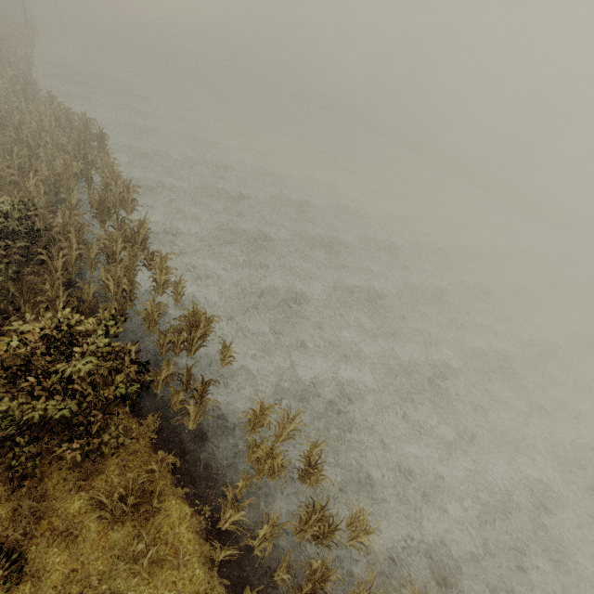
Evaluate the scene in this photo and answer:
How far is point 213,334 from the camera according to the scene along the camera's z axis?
1095cm

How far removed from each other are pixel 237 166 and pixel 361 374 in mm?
20024

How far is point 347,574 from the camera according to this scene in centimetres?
696

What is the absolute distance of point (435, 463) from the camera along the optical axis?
32.2 ft

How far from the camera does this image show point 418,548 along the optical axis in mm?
7824

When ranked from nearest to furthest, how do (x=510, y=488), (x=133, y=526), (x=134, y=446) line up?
(x=133, y=526), (x=134, y=446), (x=510, y=488)

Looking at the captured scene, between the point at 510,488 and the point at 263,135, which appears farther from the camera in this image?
the point at 263,135

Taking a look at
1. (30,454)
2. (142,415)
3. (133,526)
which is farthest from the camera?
(142,415)

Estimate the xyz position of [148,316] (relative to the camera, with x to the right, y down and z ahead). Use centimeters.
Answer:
(-478, 64, 952)

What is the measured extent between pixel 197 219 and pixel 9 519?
13670mm

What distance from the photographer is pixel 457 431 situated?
11094mm

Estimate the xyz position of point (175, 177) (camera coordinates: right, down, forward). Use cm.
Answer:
(-789, -777, 1934)

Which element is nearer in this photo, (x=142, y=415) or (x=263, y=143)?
(x=142, y=415)

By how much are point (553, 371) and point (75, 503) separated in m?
21.0

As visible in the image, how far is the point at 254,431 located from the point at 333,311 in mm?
7125

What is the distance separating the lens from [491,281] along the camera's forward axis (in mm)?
22516

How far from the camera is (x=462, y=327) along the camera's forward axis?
1653 centimetres

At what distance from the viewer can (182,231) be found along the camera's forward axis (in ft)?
49.8

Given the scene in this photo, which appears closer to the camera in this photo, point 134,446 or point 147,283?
point 134,446
